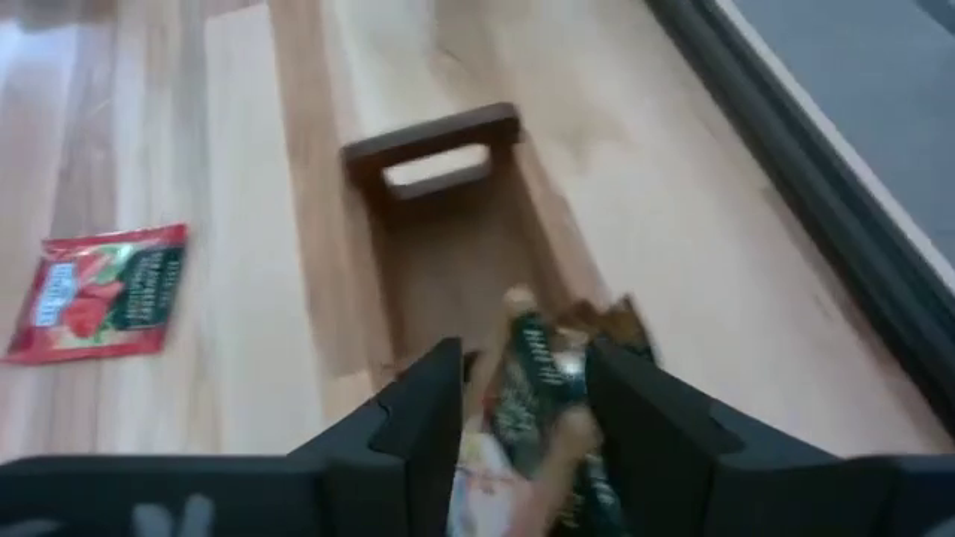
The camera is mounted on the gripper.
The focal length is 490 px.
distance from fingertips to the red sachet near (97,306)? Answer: about 22.7 cm
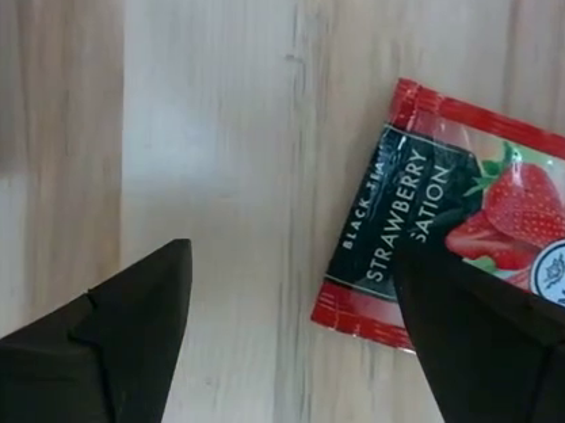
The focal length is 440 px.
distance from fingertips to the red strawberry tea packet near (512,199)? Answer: about 5.7 cm
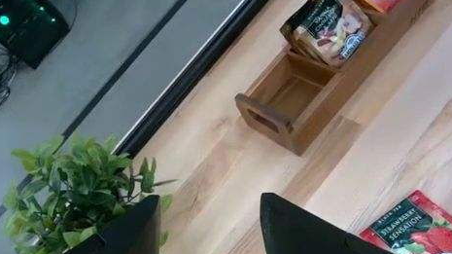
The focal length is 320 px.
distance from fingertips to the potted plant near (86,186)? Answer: about 21.3 cm
